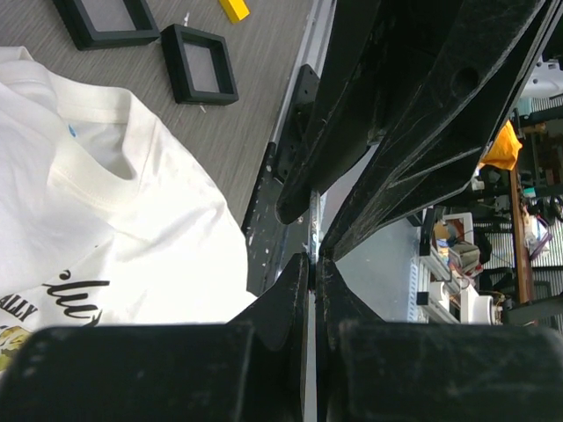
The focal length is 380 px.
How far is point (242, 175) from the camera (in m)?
0.43
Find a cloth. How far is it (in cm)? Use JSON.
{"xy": [500, 157], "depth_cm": 171.9}
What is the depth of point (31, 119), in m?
0.20
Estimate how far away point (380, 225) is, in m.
0.16
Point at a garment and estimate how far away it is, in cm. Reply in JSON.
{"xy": [94, 237], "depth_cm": 22.6}
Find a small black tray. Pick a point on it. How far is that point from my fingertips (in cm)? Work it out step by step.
Where the fingertips would meet: at (307, 258), depth ≈ 14.9 cm
Small black tray: at (177, 35), depth ≈ 35.2 cm
Forward = object depth - fingertip depth = 35.2 - 14.9 = 20.3 cm
Right of the fingertips ≈ -12.6 cm
Down from the fingertips ≈ -18.3 cm
Straight-line distance = √(forward² + right² + down²) = √(20.3² + (-12.6)² + (-18.3)²) = 30.1 cm
